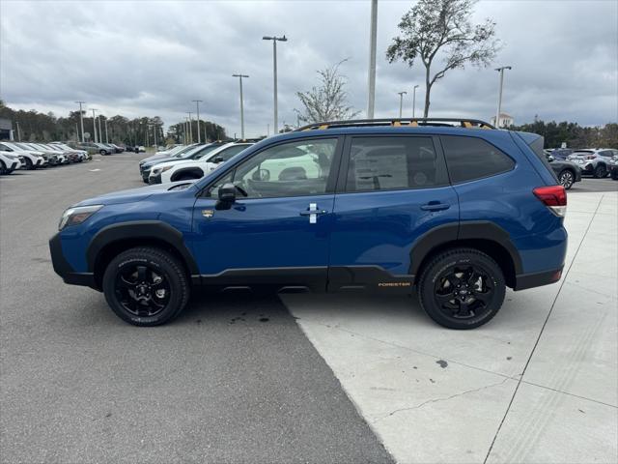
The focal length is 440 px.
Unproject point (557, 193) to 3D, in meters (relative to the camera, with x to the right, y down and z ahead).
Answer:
(2.10, -0.32, 3.73)

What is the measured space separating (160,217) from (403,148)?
2184 millimetres

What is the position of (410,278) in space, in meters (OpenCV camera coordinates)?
(0.89, 0.41, 3.85)

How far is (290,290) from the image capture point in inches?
155

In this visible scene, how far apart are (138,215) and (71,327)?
49.3 inches

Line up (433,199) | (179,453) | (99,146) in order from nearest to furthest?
(179,453), (433,199), (99,146)

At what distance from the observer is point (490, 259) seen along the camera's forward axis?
383 cm

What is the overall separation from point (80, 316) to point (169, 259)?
3.97 ft

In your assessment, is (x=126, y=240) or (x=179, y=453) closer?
(x=179, y=453)

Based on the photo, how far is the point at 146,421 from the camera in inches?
105

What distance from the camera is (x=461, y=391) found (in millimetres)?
2990

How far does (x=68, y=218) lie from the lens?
3.91 meters

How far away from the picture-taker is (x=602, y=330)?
3.98 m

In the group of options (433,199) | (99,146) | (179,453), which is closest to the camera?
(179,453)

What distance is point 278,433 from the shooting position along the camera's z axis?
256 centimetres

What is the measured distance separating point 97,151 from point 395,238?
6470cm

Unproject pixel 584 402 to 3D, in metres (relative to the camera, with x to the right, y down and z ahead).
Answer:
(1.80, 1.11, 2.88)

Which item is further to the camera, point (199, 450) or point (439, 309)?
point (439, 309)

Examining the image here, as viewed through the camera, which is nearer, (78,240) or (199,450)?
(199,450)

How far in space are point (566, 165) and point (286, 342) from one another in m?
16.7

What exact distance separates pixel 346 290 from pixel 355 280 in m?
0.13

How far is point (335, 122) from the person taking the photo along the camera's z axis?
4.19 m

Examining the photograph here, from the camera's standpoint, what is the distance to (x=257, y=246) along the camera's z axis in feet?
12.3
